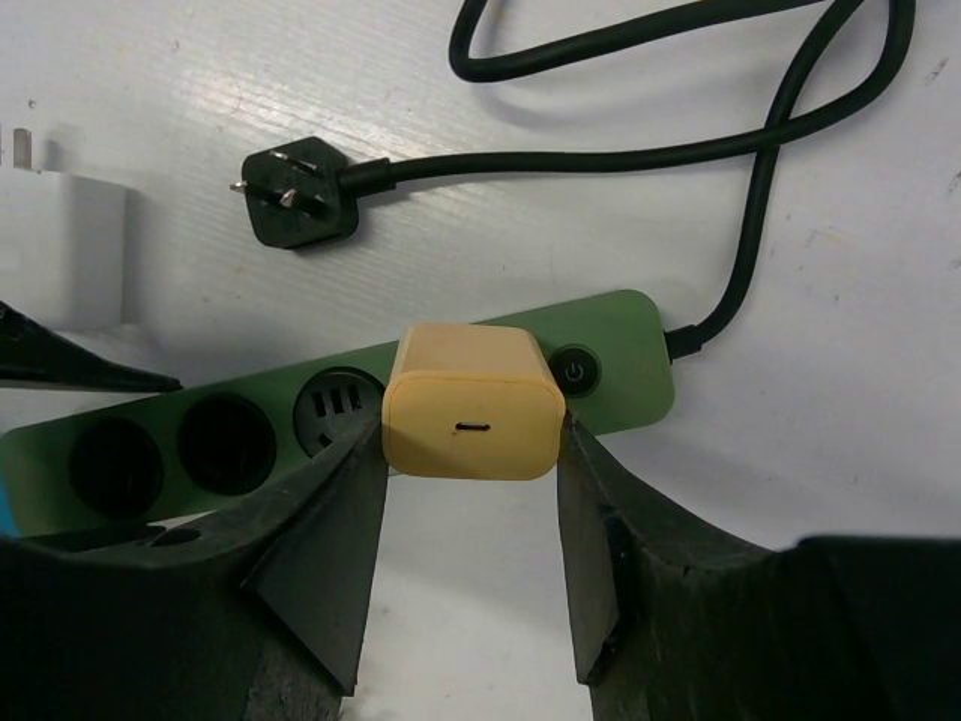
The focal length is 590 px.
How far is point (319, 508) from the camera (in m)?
0.09
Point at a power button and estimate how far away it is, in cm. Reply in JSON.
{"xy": [575, 367], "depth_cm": 18.7}
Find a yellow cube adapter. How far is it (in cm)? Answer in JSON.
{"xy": [472, 398], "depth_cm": 13.7}
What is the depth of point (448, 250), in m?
0.22
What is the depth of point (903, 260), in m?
0.21
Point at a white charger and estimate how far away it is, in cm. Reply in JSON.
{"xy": [62, 221], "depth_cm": 20.3}
